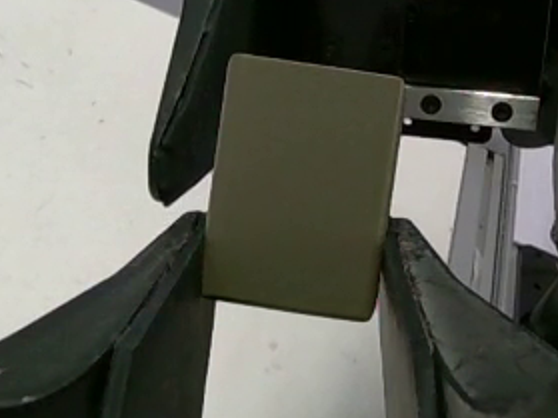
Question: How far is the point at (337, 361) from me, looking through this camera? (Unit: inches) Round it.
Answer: 21 in.

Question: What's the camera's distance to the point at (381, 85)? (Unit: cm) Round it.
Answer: 13 cm.

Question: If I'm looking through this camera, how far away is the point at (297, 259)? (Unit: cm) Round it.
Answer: 13 cm.

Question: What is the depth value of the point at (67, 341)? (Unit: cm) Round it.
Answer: 9 cm.

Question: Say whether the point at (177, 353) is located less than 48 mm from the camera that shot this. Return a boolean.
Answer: False

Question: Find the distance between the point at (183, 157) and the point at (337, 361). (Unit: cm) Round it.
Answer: 39 cm.

